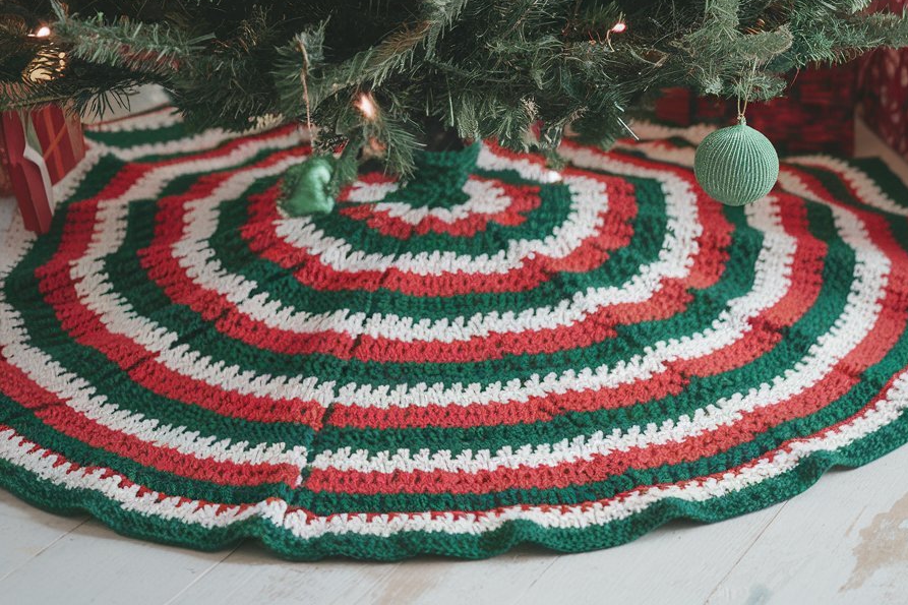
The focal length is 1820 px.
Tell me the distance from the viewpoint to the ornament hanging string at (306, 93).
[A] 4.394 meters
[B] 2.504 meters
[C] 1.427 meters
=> C
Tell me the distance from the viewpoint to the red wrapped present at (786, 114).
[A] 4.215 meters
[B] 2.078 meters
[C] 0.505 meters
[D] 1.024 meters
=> B
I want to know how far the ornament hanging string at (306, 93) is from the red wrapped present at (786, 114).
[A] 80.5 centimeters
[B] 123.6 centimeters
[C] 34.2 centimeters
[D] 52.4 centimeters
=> A
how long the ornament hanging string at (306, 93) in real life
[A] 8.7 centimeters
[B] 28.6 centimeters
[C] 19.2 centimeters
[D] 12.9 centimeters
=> A
